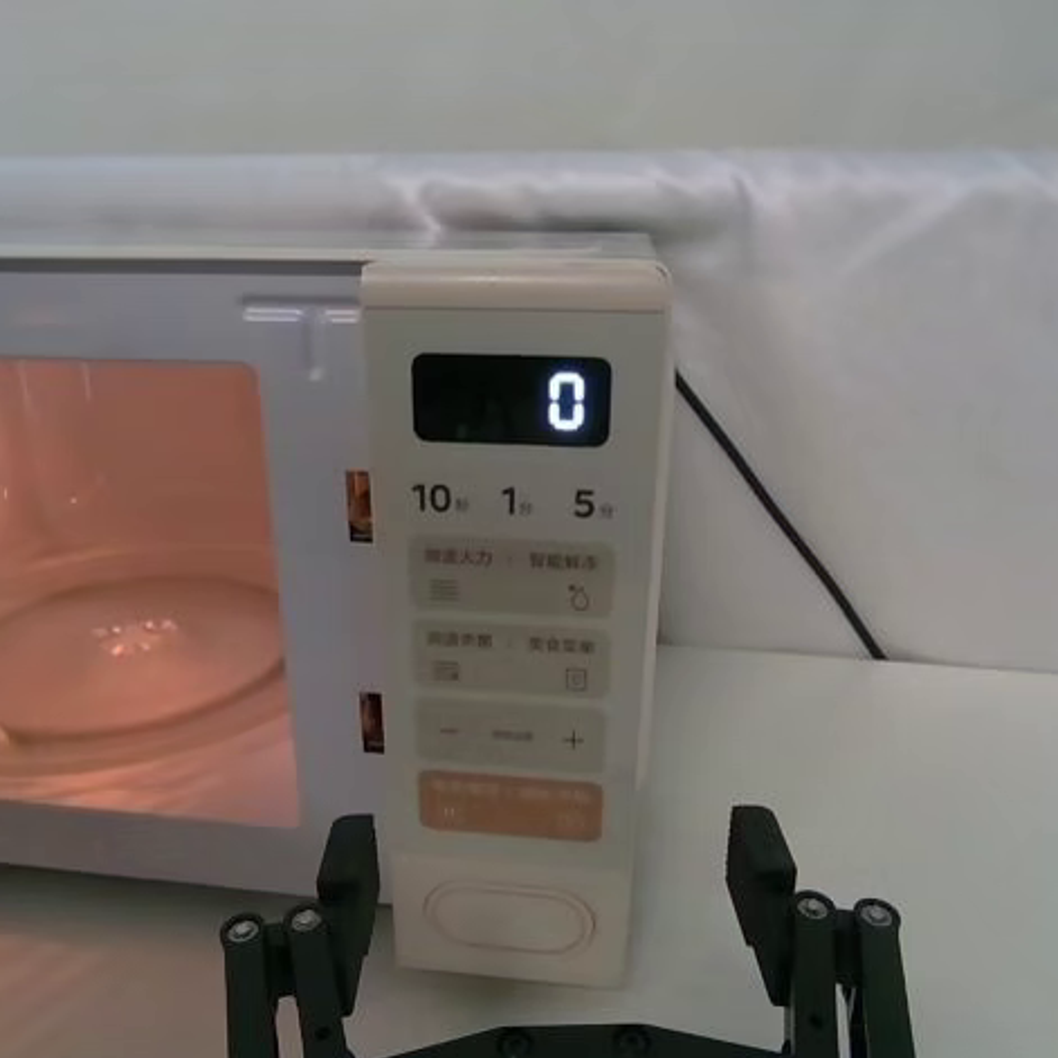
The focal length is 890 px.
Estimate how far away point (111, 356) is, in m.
0.238
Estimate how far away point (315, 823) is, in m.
0.290
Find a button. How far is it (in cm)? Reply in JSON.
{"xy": [479, 915], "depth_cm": 29.2}
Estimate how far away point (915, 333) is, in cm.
47.1
